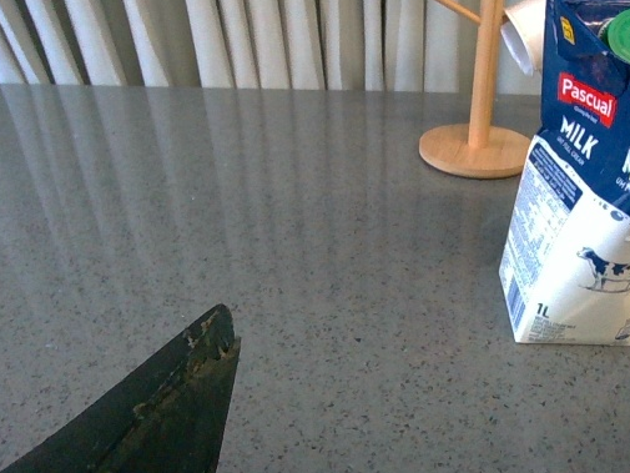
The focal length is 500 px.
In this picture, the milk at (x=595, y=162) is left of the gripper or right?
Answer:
right
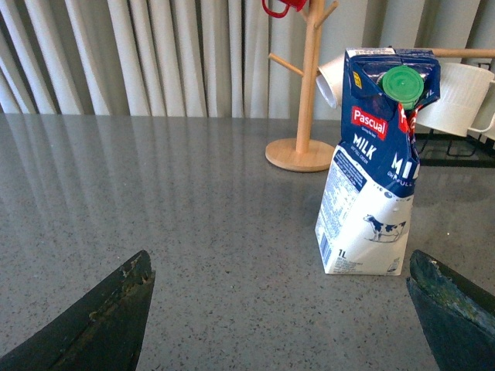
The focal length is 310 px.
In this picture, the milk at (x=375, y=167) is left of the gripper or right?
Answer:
right
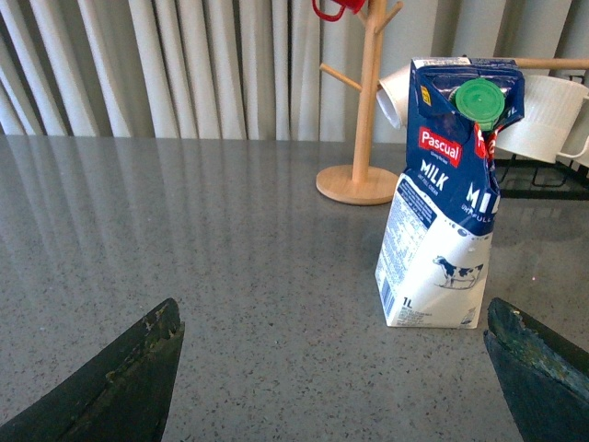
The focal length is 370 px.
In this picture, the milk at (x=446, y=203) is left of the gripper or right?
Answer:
right
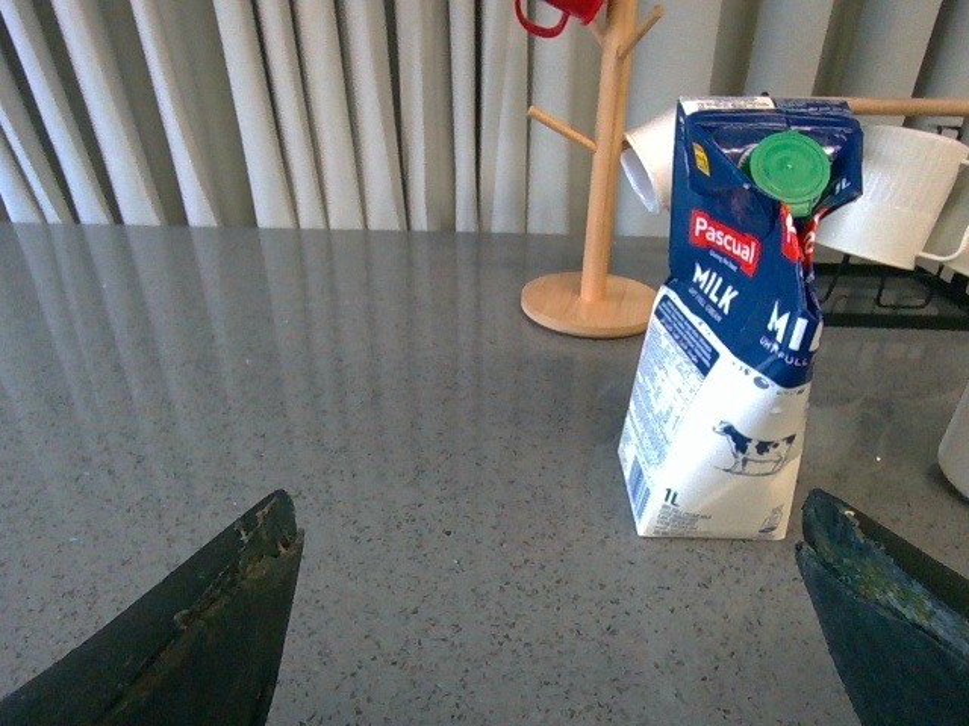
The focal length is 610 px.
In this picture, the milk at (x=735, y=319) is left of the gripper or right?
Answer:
right
